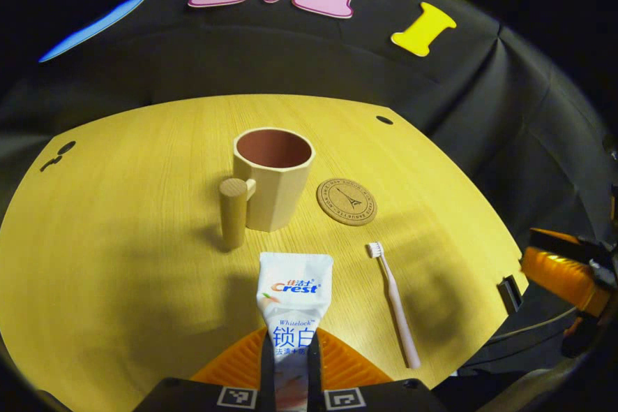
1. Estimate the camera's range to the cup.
Approximately 16.8 centimetres.
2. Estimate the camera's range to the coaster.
Approximately 29.7 centimetres.
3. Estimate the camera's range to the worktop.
Approximately 20.0 centimetres.
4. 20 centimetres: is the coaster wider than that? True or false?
False.
